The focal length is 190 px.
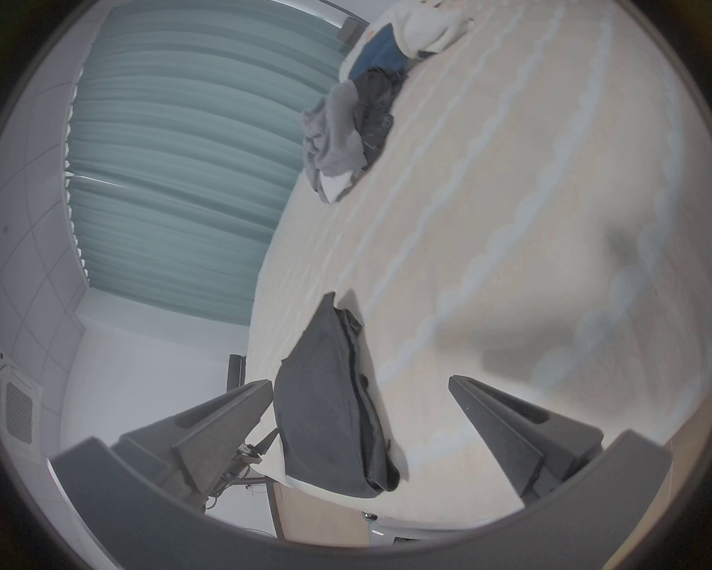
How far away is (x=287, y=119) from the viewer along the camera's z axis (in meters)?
1.07

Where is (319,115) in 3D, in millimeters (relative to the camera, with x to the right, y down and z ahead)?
(-65, -296, 268)

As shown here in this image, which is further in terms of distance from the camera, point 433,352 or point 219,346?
point 219,346

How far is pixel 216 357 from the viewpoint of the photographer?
2163 millimetres

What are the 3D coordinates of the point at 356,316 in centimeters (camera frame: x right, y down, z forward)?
(0.1, 3.8, 23.0)

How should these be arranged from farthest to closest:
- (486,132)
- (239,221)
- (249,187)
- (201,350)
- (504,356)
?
(201,350) → (239,221) → (249,187) → (486,132) → (504,356)

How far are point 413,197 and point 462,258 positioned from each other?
3.82 inches

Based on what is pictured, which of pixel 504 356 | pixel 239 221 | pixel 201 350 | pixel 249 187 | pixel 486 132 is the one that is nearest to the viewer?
pixel 504 356

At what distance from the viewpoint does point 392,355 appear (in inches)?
6.64

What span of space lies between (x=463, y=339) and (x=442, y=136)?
0.685ft

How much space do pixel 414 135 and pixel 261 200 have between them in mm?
1604

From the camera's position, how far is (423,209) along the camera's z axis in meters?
0.18

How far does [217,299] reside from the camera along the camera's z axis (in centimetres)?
207.5

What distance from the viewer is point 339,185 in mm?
324

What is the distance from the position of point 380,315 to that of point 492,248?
0.396ft

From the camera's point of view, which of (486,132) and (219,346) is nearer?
(486,132)

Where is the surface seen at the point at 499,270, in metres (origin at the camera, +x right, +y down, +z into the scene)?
(0.092, -0.009, 0.107)

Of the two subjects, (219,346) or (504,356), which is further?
(219,346)

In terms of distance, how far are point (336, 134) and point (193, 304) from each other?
2.73 metres

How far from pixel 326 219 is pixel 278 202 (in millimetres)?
1377

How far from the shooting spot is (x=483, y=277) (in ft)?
0.38

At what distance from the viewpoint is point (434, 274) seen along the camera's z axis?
151 mm

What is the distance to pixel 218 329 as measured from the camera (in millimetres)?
2284
